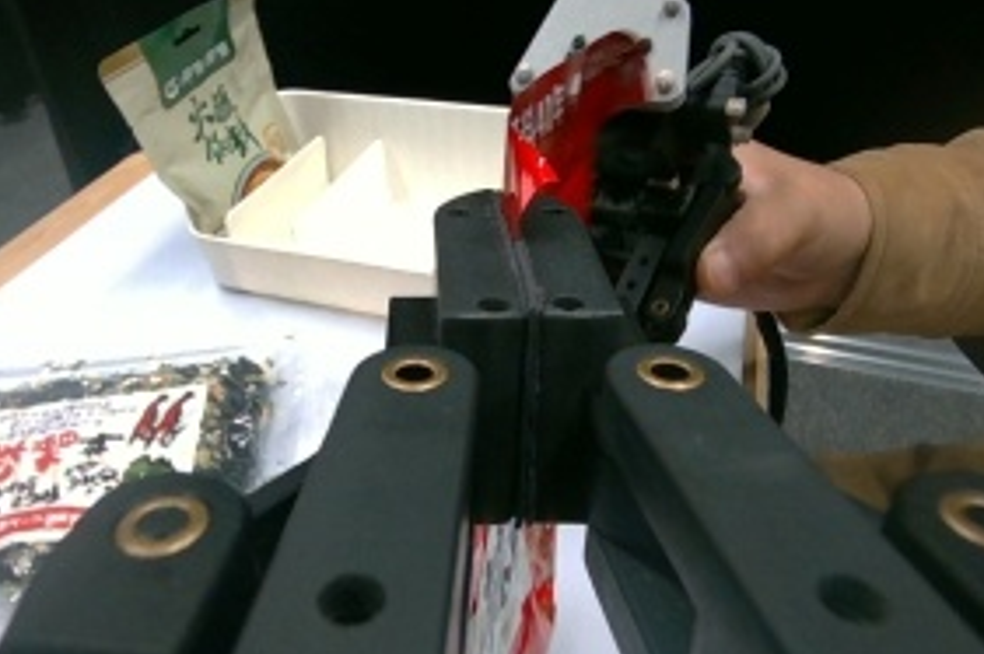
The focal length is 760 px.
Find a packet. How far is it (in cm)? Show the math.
Location: (190, 85)
Opposite edges: (172, 23), (260, 179)
Size in the image = sqrt((260 - 172)**2 + (179 - 23)**2) = 179 px
Physical size ~ 11.6 cm
Depth = focal length * physical size / size in the image = 760 * 11.6 / 179 = 49.3 cm
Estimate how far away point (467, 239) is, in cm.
10.9
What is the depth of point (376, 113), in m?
0.551
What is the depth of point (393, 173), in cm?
57.0
